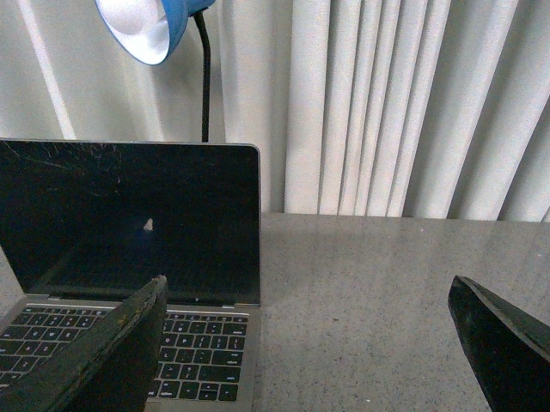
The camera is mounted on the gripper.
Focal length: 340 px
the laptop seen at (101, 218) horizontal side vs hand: Left.
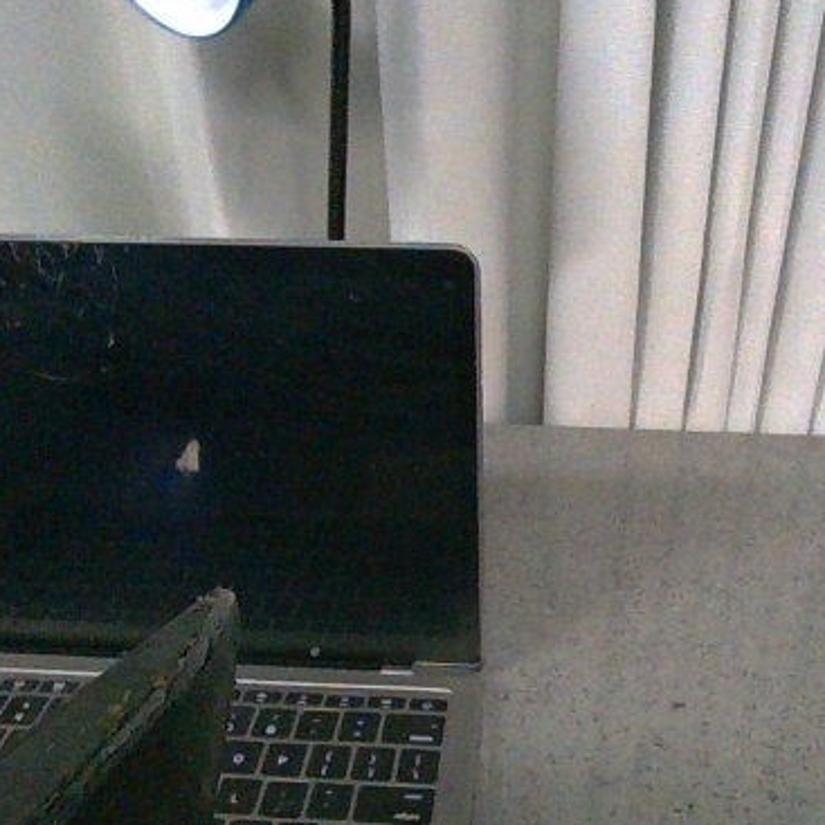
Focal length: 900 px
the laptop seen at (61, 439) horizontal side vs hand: Left.
